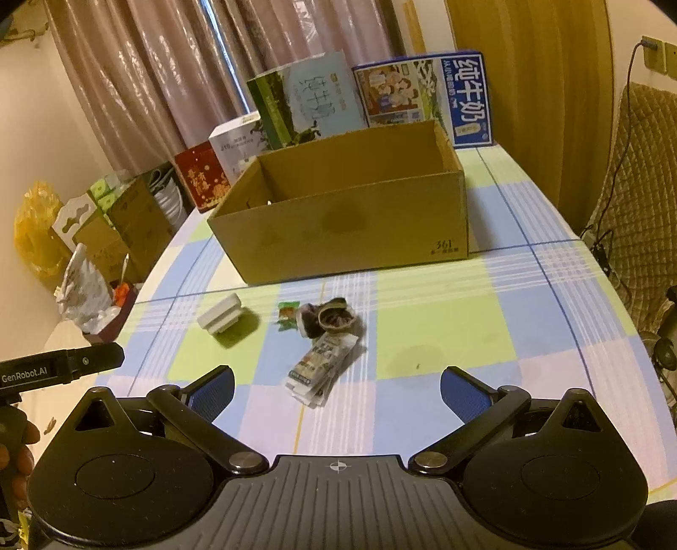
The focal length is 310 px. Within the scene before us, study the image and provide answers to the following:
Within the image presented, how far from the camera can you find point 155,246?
4.294 ft

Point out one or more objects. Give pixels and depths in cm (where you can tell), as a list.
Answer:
- small green candy (289,315)
- white plug adapter (220,318): 38.8 cm
- clear printed packet (320,370)
- open cardboard box (351,229): 38.8 cm

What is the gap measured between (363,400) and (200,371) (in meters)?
0.228

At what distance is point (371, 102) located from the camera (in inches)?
23.41

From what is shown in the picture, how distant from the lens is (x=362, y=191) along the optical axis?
347 millimetres

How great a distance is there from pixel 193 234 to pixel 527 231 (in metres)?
0.692

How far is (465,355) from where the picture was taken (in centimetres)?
30.9

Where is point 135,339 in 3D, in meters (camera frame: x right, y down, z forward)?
(-0.368, 0.084, 0.480)

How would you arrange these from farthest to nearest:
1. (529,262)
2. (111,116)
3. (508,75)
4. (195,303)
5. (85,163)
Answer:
(85,163)
(111,116)
(508,75)
(195,303)
(529,262)

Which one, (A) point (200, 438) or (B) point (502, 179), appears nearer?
(A) point (200, 438)

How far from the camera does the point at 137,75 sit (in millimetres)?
1137

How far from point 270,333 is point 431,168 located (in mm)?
392

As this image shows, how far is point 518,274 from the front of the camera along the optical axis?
359 mm

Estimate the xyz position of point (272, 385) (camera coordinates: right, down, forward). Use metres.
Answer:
(-0.077, 0.107, 0.347)

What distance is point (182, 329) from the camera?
46.3cm

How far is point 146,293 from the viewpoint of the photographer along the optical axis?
573 millimetres

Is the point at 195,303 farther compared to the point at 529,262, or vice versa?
the point at 195,303

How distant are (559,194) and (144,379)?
3.765ft
